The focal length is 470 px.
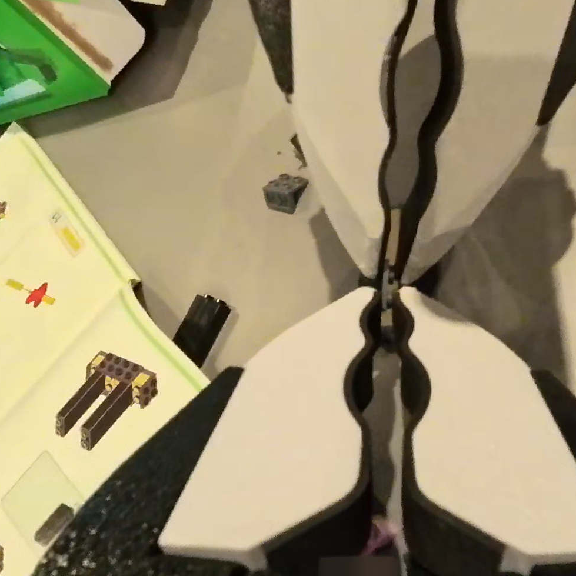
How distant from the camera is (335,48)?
113 millimetres

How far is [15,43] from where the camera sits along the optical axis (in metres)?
0.33

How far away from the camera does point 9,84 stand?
36.1 cm

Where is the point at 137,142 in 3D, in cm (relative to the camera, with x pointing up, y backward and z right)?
(8.5, -31.9, -8.4)

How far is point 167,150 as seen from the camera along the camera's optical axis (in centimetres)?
30.1

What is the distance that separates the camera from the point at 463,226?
0.13 m

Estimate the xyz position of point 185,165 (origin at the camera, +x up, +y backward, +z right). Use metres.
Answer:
(0.066, -0.287, -0.051)

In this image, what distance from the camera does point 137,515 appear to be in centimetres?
7.1

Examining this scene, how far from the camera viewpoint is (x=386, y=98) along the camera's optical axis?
0.378 ft

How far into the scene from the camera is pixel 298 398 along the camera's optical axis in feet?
0.29

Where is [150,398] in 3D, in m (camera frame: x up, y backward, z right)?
(-0.049, -0.215, -0.055)

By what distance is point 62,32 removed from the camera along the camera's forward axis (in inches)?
12.65
